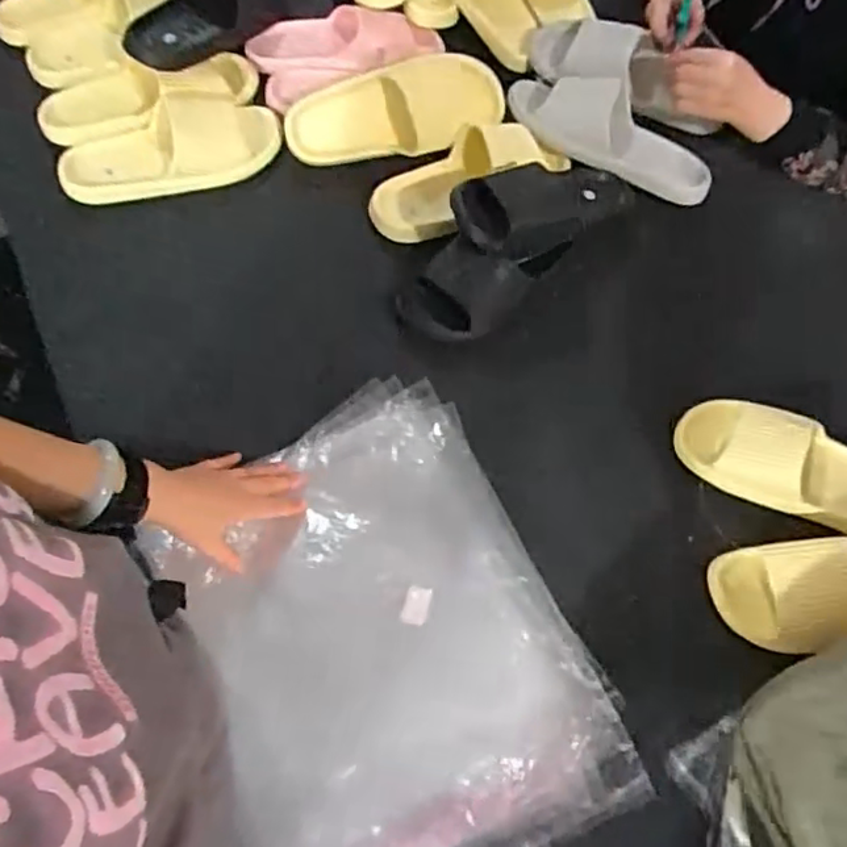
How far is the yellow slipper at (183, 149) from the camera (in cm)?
93.9
